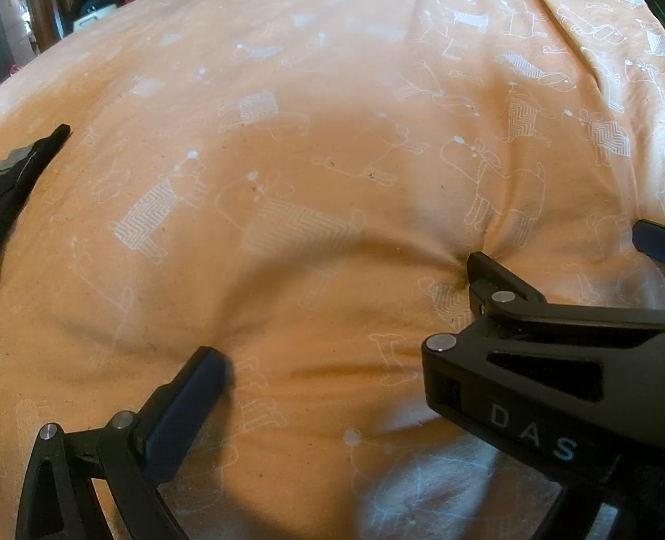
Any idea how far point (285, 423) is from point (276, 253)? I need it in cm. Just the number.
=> 5.7
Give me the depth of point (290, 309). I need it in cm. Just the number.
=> 10.6
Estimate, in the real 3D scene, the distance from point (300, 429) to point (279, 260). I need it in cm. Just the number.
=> 5.7
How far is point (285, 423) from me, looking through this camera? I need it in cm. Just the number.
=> 9.4
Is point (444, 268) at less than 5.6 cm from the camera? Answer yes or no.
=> no
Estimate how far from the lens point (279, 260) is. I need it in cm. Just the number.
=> 10.8
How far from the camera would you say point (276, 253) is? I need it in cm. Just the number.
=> 10.8
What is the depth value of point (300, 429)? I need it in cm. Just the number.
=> 9.2
